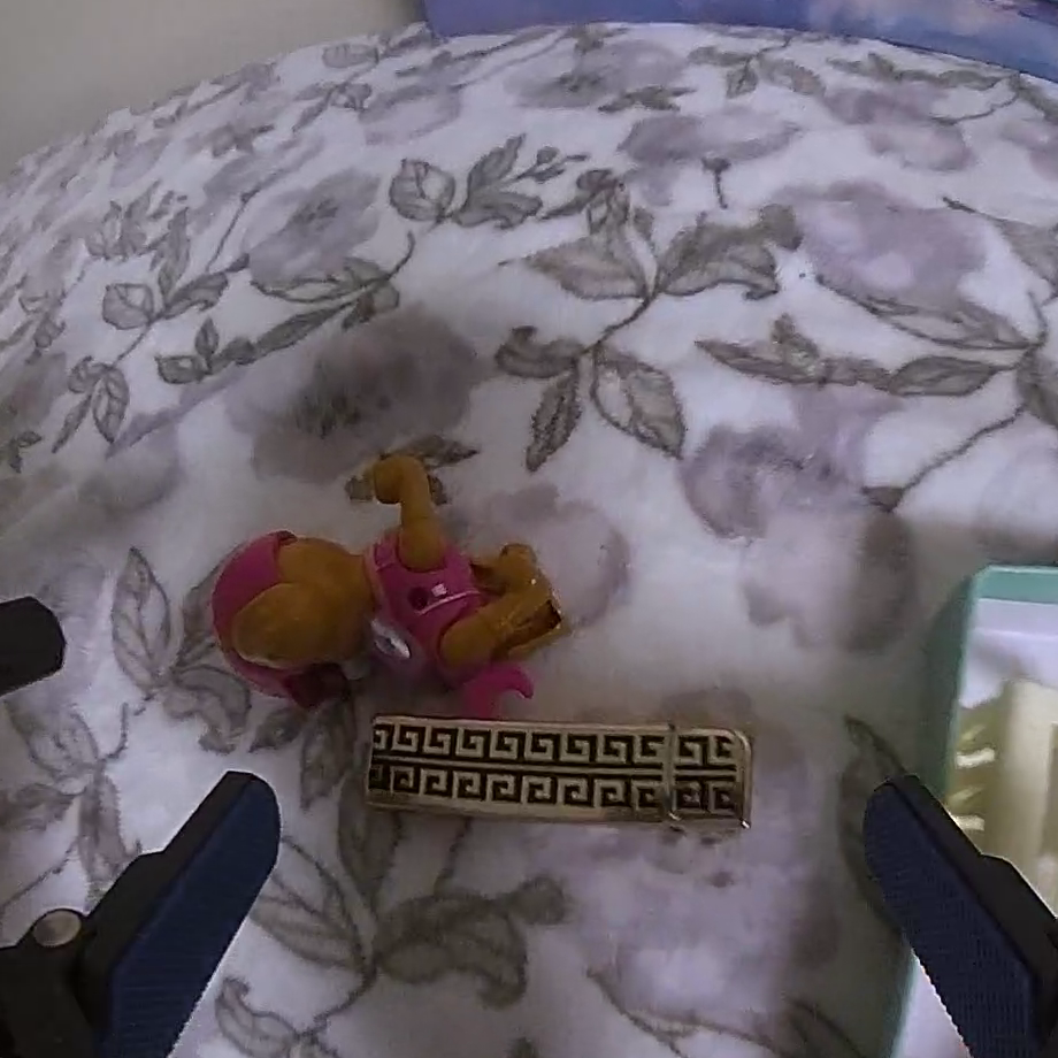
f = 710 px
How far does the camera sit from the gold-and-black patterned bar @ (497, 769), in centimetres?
14
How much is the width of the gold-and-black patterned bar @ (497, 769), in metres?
0.02
